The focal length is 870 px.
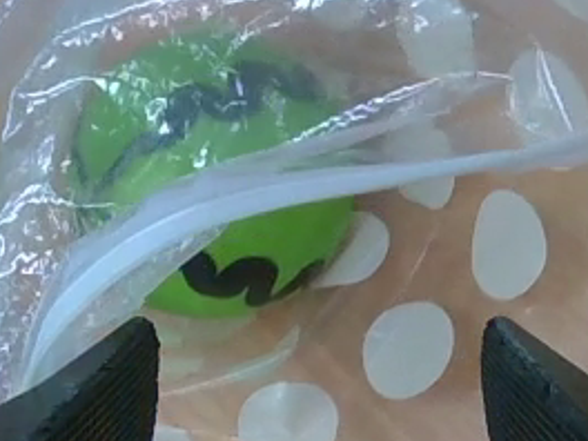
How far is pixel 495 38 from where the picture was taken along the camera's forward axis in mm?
240

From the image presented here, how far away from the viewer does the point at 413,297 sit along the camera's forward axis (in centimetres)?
25.5

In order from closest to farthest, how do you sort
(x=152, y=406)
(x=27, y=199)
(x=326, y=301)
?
1. (x=152, y=406)
2. (x=27, y=199)
3. (x=326, y=301)

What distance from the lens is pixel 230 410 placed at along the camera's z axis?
28.5 cm

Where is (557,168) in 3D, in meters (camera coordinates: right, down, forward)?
(0.073, -0.015, 0.238)

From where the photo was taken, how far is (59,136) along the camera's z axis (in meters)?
0.228

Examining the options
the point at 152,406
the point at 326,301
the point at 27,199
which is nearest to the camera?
the point at 152,406

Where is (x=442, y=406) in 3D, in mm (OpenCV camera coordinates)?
(42, 53, 242)

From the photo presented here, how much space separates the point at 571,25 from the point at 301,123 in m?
0.080

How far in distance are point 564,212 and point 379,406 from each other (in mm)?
78

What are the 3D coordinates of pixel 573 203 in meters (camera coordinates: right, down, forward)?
(0.076, -0.005, 0.233)

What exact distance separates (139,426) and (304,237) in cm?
11.9

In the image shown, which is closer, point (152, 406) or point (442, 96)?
point (152, 406)

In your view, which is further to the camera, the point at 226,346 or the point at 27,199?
the point at 226,346

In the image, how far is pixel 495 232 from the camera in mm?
244

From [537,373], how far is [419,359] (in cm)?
13.3

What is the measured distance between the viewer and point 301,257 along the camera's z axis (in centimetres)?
25.6

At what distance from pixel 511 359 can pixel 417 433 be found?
0.121 metres

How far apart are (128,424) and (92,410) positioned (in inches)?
0.79

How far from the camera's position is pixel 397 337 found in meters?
0.255

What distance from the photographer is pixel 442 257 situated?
25.3 centimetres

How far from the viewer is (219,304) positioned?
0.834ft
